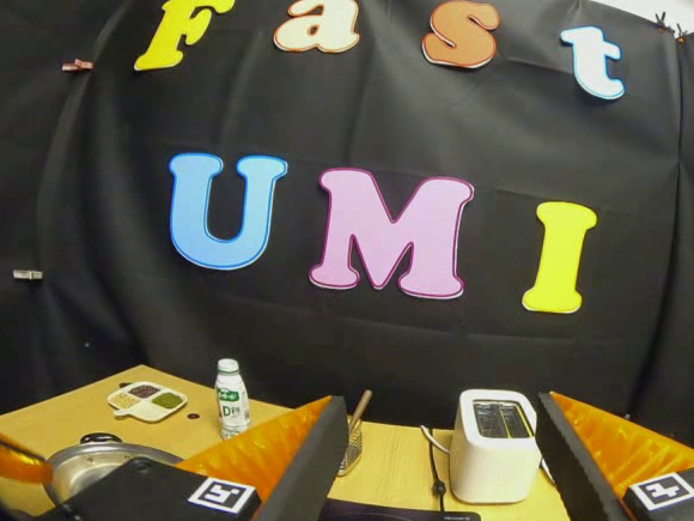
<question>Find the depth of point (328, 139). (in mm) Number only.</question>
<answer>966</answer>
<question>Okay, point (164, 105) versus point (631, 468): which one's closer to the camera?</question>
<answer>point (631, 468)</answer>
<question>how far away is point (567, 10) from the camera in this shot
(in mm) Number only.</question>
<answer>845</answer>
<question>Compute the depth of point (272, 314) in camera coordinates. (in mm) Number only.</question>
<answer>994</answer>
